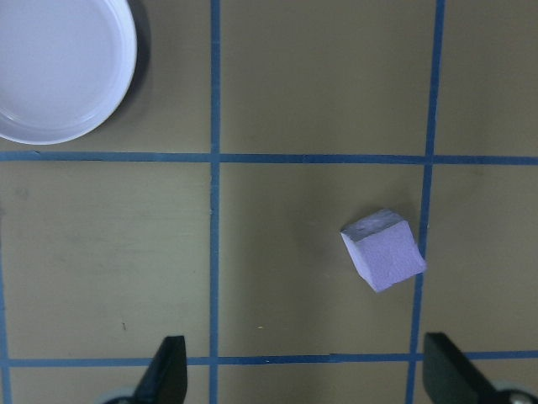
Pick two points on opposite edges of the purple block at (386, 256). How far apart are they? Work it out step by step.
Physical span ≈ 8.1 cm
Edges: (368, 216), (398, 282)
Span in the image = √((398 − 368)² + (282 − 216)²) = 72 px
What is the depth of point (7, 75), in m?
0.399
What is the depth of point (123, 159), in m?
0.420
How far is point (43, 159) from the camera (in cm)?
41.6
